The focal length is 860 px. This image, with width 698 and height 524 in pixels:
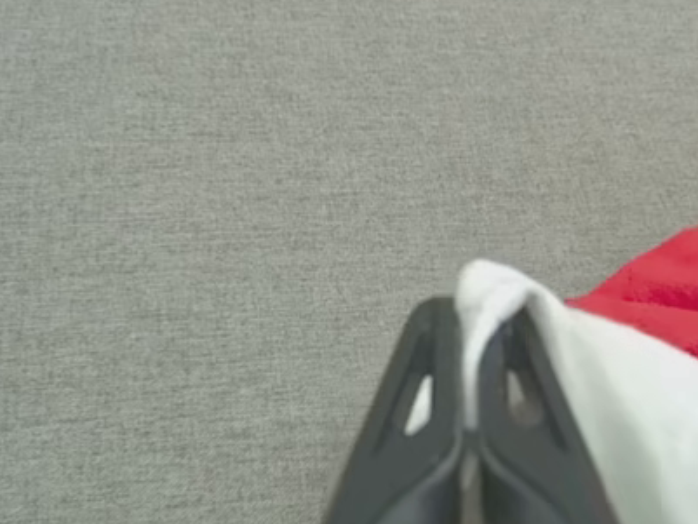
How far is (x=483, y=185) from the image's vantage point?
10.44 inches

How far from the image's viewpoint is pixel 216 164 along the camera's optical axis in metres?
0.260

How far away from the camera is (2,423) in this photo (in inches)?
8.22

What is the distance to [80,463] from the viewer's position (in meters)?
0.205

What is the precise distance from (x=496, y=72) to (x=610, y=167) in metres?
0.055

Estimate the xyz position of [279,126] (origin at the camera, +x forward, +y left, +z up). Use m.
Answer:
(0.272, 0.021, 0.043)

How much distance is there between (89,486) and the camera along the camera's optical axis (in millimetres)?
202

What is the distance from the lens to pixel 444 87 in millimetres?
291

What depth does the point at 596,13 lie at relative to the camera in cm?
32.9

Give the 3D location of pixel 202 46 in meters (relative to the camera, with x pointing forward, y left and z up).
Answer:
(0.292, 0.048, 0.072)

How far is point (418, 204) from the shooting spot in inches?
10.16

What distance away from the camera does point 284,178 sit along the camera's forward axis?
259 mm

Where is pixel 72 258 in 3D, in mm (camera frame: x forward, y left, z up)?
(236, 73, 1)
